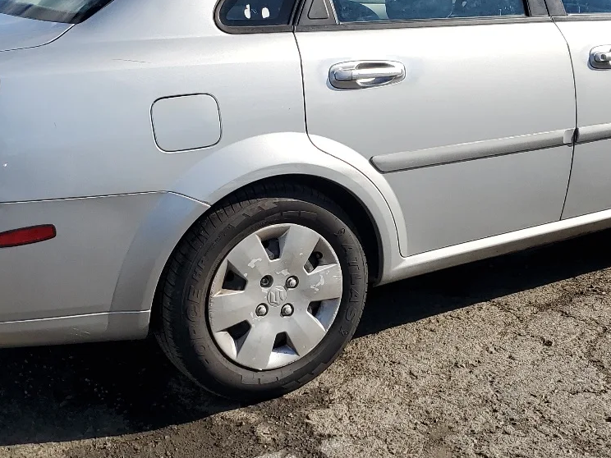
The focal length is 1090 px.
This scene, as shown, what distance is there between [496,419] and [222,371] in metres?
0.88

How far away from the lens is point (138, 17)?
3.29 metres

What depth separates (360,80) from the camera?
350 centimetres

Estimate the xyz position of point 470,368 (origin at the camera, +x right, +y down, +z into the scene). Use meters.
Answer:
(0.58, 0.49, 3.79)

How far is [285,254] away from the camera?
347cm

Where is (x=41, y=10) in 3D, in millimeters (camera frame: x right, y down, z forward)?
(-833, -694, 3526)

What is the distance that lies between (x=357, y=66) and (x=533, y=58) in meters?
0.74

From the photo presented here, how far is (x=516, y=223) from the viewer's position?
3.98m

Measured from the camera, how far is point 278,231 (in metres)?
3.45

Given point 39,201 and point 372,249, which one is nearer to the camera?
point 39,201

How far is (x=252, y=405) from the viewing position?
11.9ft

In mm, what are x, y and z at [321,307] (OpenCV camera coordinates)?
(55, 260, 3619)

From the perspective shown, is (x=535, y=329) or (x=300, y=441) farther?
(x=535, y=329)

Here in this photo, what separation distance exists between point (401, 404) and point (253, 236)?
752 millimetres

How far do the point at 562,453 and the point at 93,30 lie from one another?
73.7 inches

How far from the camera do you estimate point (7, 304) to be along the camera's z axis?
10.5ft

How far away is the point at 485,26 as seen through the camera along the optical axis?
150 inches

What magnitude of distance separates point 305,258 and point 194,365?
48 cm

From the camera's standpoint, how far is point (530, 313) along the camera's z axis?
4.24 metres

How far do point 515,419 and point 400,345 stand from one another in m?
0.71
